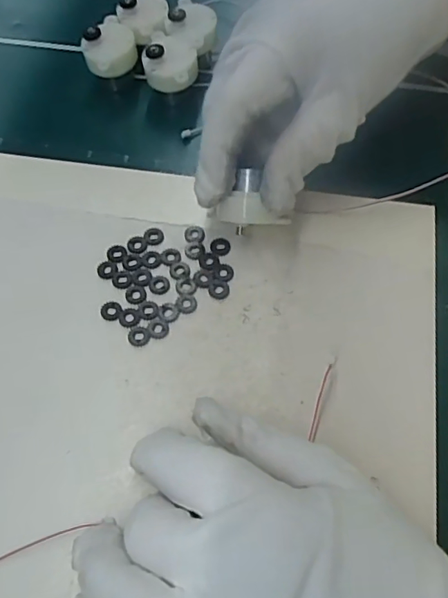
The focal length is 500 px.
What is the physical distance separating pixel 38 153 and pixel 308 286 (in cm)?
18.0

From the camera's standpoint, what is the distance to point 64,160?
0.997 feet

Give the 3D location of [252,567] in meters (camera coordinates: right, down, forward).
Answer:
(0.009, 0.083, 0.143)

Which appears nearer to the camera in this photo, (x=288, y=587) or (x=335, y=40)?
(x=288, y=587)

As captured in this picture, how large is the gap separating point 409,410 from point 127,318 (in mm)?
142

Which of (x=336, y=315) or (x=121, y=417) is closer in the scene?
(x=121, y=417)

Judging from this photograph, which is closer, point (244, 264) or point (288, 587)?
point (288, 587)

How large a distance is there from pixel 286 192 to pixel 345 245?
52 mm

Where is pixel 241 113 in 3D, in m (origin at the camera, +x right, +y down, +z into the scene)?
(0.008, -0.080, 0.235)

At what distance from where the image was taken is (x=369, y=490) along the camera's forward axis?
174mm

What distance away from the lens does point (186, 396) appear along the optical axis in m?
0.228

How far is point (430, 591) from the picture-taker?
148mm

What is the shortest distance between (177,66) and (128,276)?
0.132m

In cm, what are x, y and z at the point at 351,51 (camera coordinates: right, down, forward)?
(5.5, -10.4, 23.3)

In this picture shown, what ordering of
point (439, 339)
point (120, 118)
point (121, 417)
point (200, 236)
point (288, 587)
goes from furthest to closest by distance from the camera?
point (120, 118), point (200, 236), point (439, 339), point (121, 417), point (288, 587)

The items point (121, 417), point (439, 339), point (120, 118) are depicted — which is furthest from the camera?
point (120, 118)

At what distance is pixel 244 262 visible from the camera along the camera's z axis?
0.267m

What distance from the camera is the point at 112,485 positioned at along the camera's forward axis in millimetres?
207

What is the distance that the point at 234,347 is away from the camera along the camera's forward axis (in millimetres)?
244

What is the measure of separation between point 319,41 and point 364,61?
23 mm

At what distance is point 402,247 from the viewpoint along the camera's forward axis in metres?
0.274

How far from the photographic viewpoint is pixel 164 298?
0.836 ft

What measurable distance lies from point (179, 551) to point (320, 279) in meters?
0.157
